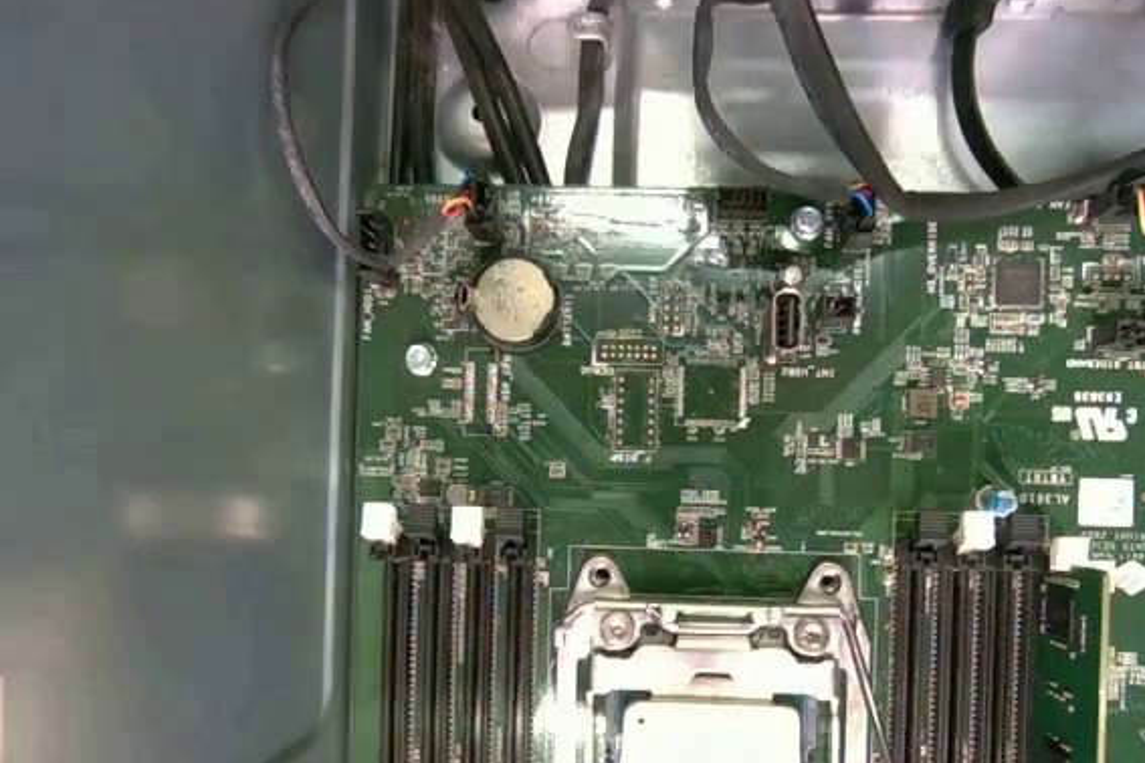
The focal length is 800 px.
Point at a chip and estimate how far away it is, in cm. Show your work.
Position in the image: (1020, 273)
Edge pixels: (1018, 257), (1018, 307)
Span in pixels = 307 - 257 = 50 px
Actual span ≈ 1.2 cm
Distance = focal length × actual span / span in pixels = 800 × 1.2 / 50 = 19.2 cm
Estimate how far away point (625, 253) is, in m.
0.197
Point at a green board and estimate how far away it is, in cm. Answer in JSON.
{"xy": [643, 439], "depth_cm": 19.7}
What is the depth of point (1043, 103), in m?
0.207
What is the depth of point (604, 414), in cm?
19.7
